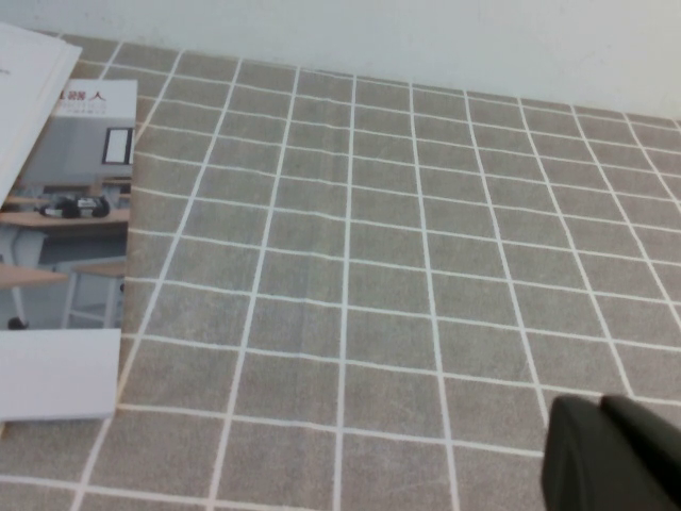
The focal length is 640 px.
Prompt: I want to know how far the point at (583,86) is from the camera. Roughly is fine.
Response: 22in.

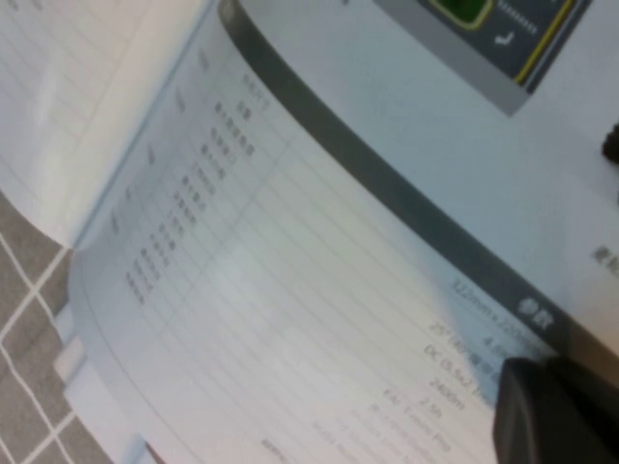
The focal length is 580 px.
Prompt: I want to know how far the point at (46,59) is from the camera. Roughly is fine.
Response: 8in.

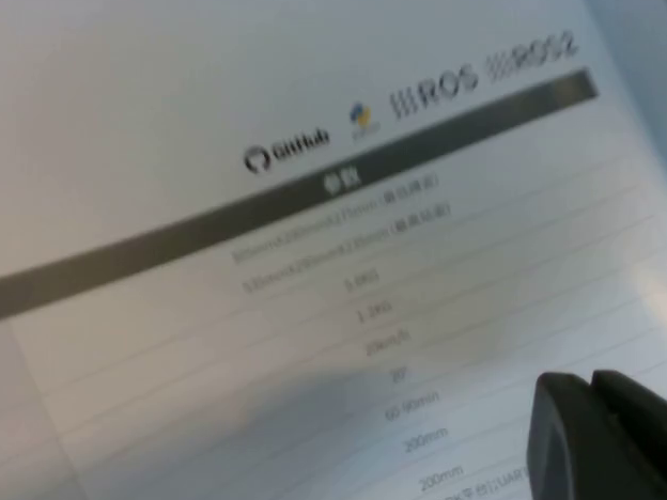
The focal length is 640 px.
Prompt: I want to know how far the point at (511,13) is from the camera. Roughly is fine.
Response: 7in.

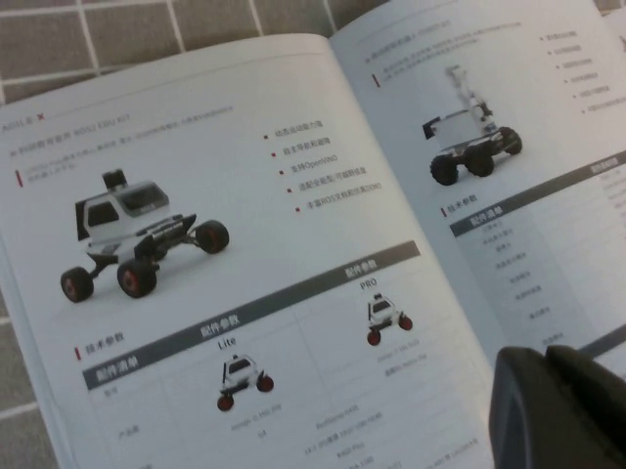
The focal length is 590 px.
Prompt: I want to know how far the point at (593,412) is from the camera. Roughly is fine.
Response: 3in.

